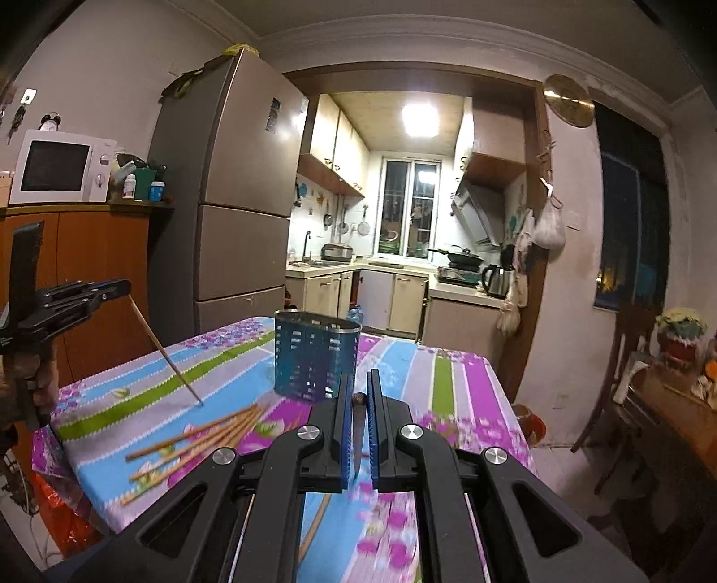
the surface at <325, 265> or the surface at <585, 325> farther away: the surface at <325, 265>
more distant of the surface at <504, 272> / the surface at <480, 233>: the surface at <480, 233>
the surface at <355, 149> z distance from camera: 2.7 m
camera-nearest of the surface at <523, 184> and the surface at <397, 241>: the surface at <523, 184>
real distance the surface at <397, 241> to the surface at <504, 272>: 2.1 m
